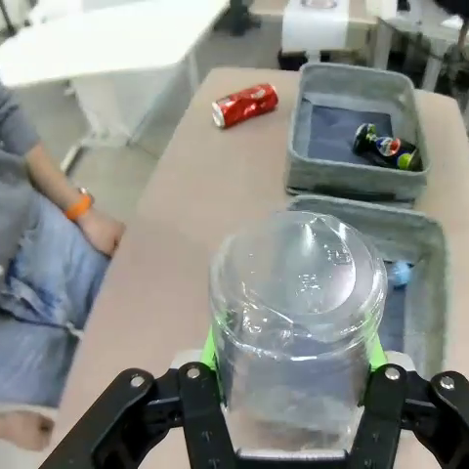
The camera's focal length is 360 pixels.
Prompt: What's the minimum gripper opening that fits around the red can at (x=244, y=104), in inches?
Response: 2.3

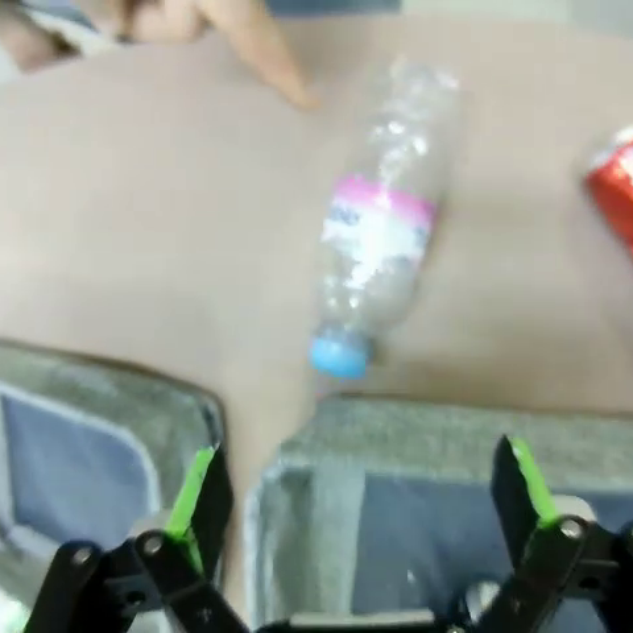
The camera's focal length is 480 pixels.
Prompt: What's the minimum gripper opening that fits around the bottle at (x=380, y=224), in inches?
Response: 2.1

